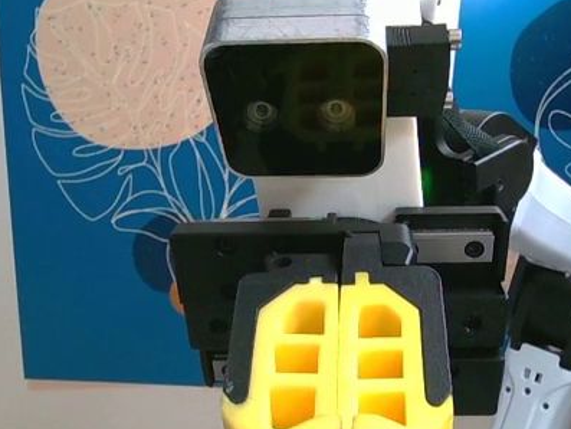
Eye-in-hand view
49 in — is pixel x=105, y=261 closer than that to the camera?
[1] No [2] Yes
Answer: 2
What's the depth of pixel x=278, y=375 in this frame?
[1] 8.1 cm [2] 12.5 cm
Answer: 2
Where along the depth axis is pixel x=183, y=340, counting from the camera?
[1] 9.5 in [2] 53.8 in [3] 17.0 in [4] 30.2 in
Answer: 4
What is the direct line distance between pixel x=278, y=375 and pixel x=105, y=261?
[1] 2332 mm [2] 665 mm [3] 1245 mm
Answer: 2
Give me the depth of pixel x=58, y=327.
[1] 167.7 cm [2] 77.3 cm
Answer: 2
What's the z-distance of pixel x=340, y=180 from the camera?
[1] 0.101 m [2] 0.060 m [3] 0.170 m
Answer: 3
